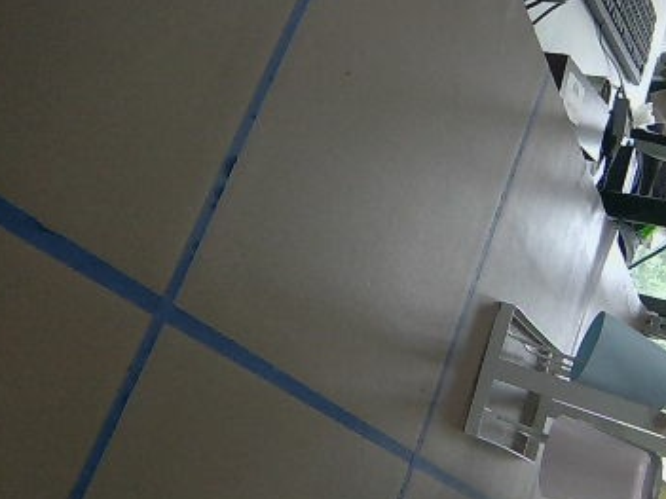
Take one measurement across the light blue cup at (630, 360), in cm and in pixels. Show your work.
True size ≈ 6.2 cm
Edge pixels: (617, 396), (641, 334)
Size in the image = √((641 - 617)² + (396 - 334)²) = 66 px
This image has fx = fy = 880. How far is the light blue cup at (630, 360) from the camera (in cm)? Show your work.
Depth = focal length · true size / size in the image = 880 · 6.2 / 66 = 82.7 cm
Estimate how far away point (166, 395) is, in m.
0.46
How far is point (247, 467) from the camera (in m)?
0.53
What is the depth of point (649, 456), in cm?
79.2
